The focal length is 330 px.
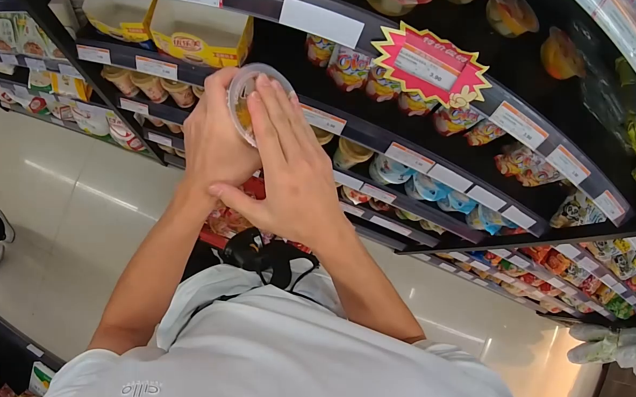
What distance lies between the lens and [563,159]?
398 mm

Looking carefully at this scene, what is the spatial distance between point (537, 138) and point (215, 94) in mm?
420

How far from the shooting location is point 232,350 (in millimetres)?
269

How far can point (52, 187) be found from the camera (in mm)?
1218

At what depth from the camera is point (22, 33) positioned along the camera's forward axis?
0.499 m

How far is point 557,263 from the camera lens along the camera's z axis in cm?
87.3

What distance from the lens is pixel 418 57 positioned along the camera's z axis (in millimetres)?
358

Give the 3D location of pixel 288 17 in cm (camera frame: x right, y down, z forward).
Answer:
(-2.5, -21.4, 34.8)

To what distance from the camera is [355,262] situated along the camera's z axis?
1.177 feet

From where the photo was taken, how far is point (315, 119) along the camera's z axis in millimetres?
593

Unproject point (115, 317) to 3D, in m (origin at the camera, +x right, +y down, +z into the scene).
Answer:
(-0.235, 0.142, 0.319)

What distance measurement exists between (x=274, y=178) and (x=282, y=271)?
0.824 ft

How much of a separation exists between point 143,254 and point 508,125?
49.2cm

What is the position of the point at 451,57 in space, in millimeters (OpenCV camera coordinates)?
(165, -167, 346)

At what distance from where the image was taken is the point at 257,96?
0.992 ft
